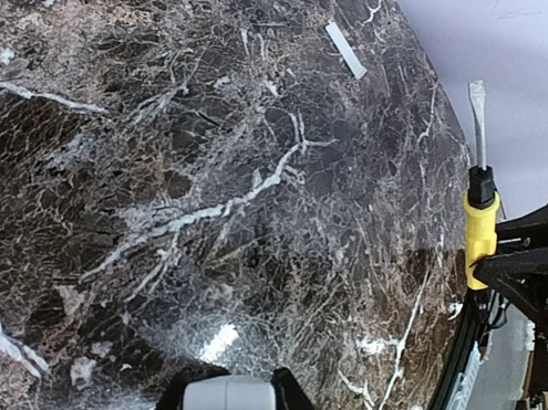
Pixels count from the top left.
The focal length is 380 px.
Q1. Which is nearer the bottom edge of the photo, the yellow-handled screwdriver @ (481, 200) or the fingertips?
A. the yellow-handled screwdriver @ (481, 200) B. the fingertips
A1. B. the fingertips

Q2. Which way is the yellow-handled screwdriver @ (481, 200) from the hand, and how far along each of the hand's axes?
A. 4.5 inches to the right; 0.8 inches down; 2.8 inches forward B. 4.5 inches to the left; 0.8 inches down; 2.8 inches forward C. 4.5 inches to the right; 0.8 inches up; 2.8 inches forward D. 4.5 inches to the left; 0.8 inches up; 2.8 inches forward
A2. C. 4.5 inches to the right; 0.8 inches up; 2.8 inches forward

